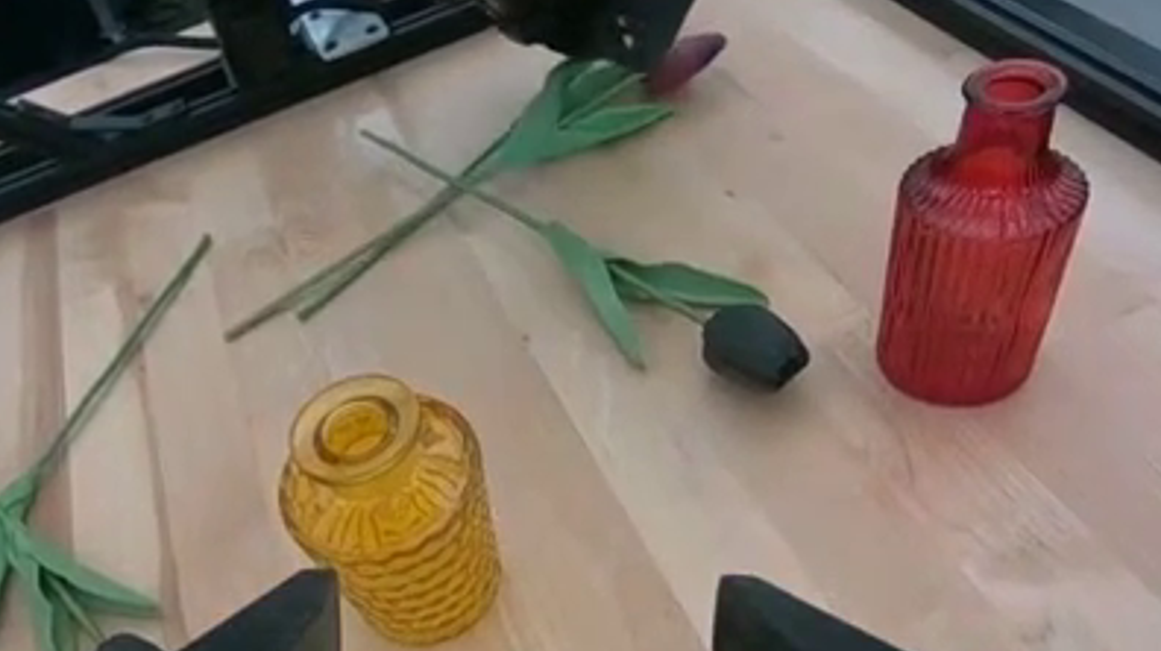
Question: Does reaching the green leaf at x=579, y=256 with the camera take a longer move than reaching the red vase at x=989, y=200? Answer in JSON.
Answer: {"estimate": "yes"}

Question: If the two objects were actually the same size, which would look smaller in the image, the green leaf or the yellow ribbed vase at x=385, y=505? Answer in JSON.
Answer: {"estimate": "the green leaf"}

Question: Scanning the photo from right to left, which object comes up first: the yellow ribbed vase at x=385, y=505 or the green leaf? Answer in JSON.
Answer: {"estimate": "the green leaf"}

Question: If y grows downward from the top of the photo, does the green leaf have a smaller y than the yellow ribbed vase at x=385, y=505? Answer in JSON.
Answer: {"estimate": "yes"}

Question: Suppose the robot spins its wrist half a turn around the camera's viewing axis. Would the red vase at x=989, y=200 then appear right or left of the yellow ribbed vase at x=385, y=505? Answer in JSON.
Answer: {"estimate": "left"}

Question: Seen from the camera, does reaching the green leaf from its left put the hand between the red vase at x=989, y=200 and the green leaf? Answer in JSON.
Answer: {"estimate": "no"}

